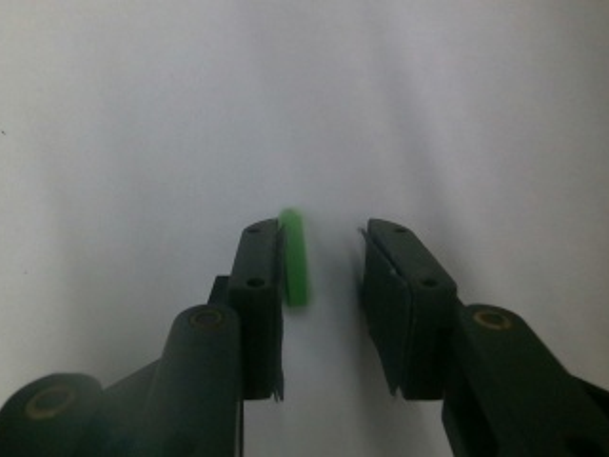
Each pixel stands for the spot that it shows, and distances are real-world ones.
point-to-point distance the spot at x=109, y=288–the spot at x=254, y=58: 8cm
viewer distance to the spot at x=600, y=86: 11cm
camera-to-spot at x=254, y=58 distance: 12cm
Distance (the spot at x=372, y=200, the spot at x=259, y=96): 4cm
viewer distance to the spot at x=259, y=96: 11cm
sensor-to-spot at x=109, y=288 distance: 11cm
the spot at x=372, y=200 depth estimate: 11cm
camera range to the spot at x=368, y=195: 11cm
